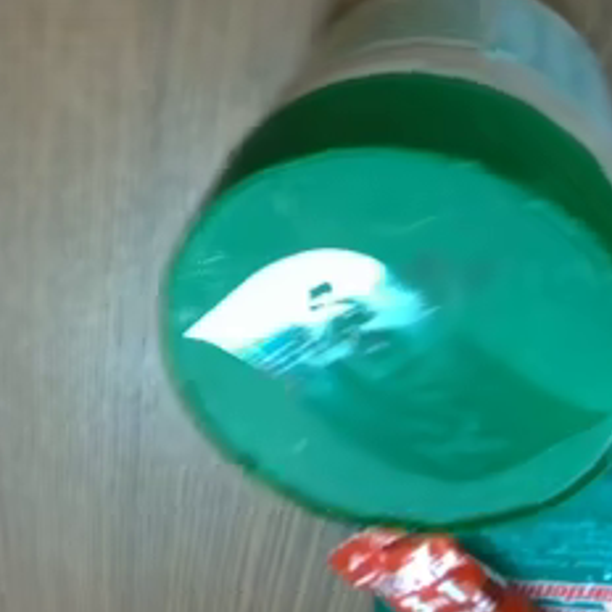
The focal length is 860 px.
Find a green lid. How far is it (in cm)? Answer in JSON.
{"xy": [407, 323], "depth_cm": 10.7}
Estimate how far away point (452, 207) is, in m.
0.100
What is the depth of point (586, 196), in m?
0.106
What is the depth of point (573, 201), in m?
0.102
